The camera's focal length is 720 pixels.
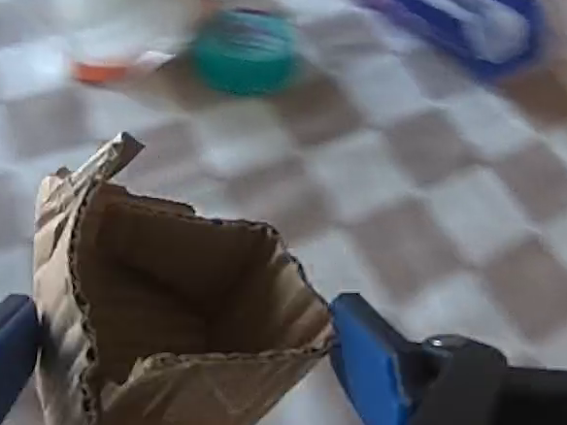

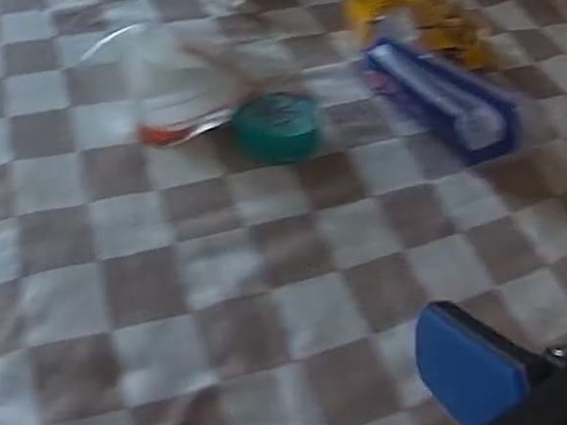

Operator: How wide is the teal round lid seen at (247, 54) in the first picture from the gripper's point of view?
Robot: roughly 52 millimeters
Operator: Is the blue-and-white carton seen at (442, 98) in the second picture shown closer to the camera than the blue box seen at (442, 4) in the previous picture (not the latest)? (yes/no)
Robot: no
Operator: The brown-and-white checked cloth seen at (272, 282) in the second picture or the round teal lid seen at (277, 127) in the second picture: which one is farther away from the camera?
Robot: the round teal lid
